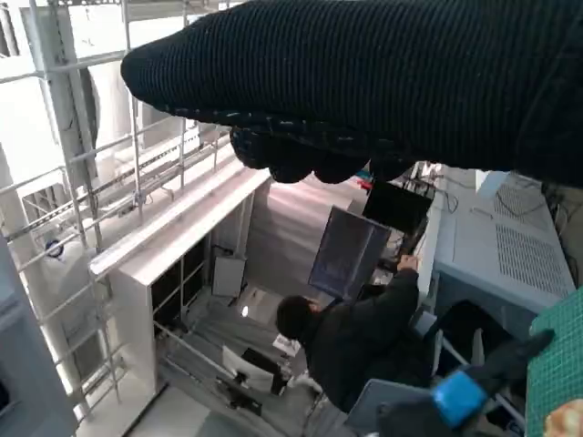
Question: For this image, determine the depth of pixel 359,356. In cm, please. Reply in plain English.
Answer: Measured from the camera, pixel 359,356 is 116.5 centimetres away.

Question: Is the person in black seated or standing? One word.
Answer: Seated

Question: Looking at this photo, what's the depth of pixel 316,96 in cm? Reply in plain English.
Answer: From the viewpoint of this photo, pixel 316,96 is 6.2 centimetres away.

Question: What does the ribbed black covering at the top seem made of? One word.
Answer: Fabric

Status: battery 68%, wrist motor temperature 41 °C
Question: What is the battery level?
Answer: 68%

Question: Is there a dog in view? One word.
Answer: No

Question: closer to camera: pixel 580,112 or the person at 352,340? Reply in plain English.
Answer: Between pixel 580,112 and the person at 352,340, the lens is nearest to pixel 580,112.

